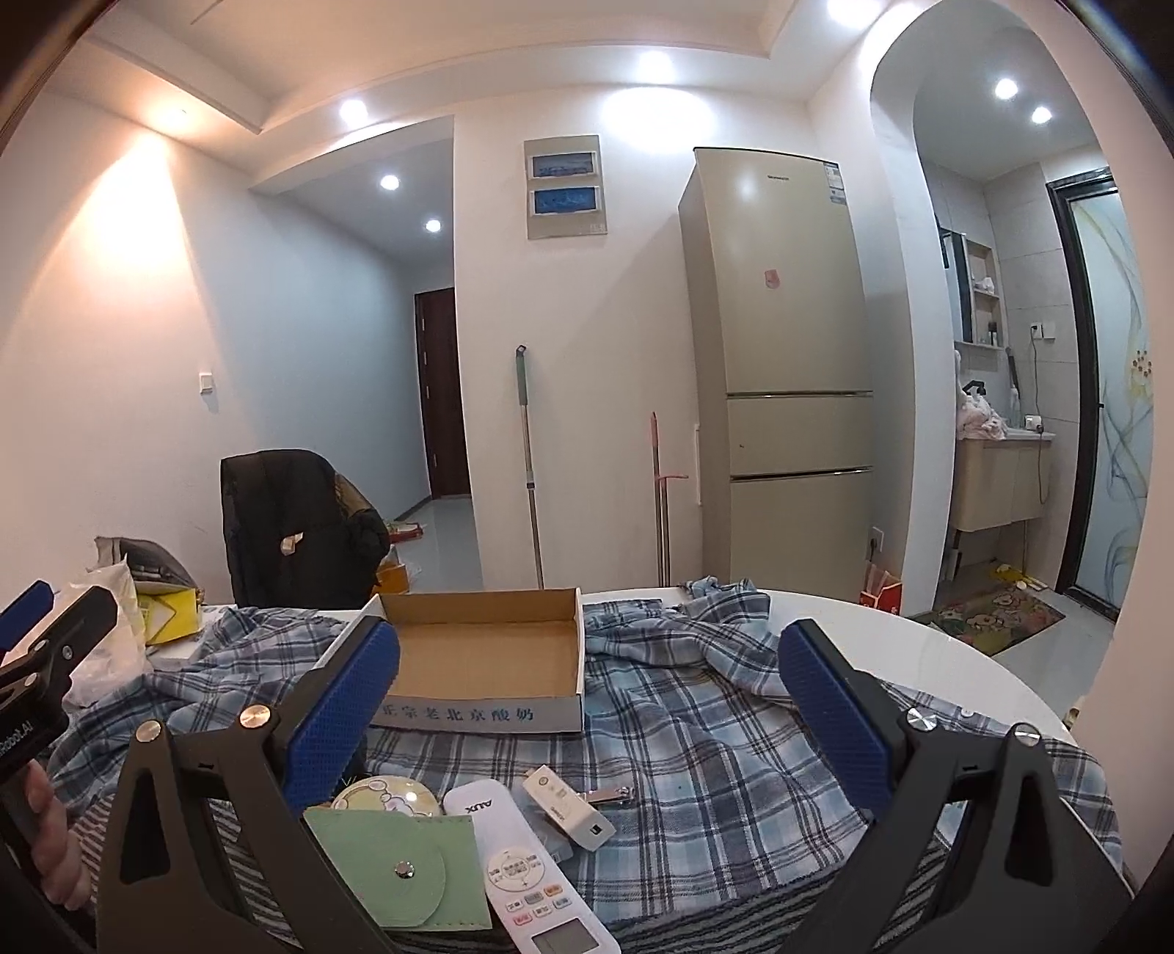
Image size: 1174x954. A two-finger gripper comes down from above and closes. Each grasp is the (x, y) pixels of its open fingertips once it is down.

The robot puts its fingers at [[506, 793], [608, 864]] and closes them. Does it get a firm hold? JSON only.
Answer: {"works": true}

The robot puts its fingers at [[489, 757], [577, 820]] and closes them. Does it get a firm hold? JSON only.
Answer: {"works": false, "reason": "finger_hits_object"}

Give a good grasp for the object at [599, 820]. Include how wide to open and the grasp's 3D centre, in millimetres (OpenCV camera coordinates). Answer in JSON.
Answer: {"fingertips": [[514, 837], [603, 801]], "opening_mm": 60, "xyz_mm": [-15, 197, 217]}

